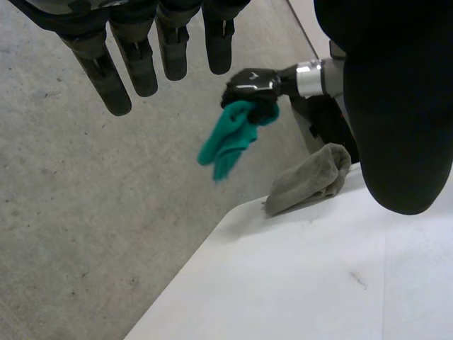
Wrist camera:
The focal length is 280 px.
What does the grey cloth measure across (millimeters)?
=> 92 millimetres
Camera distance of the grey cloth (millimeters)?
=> 622 millimetres
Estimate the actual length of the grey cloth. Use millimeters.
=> 245 millimetres
